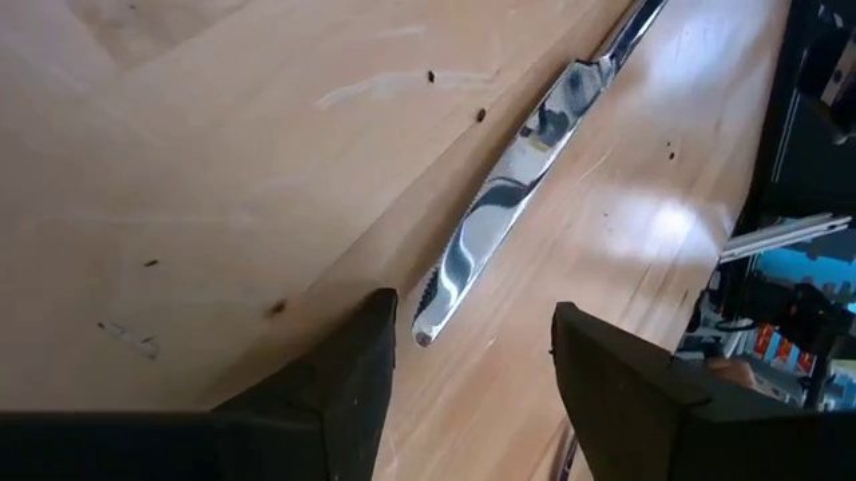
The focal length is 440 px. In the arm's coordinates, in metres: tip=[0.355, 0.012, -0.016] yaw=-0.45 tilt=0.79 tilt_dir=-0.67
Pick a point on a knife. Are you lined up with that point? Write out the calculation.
Knife: pixel (502, 215)
Going straight down, the gripper lands at: (442, 303)
Offset right in the picture ≈ 0.022 m
Offset up in the picture ≈ 0.018 m
Picture right, in the arm's axes = (cos(yaw), sin(yaw)) = (cos(-0.45), sin(-0.45)) = (0.900, -0.435)
Picture up, in the arm's axes = (-sin(yaw), cos(yaw)) = (0.435, 0.900)
Move = offset right × picture right + offset up × picture up = 0.022 × (0.900, -0.435) + 0.018 × (0.435, 0.900) = (0.028, 0.007) m
Target = tip + move = (0.355, 0.012) + (0.028, 0.007) = (0.383, 0.019) m
Length of the move = √(0.028² + 0.007²) = 0.029 m
Lined up (within 0.02 m)? 0.029 ≥ 0.02, so no
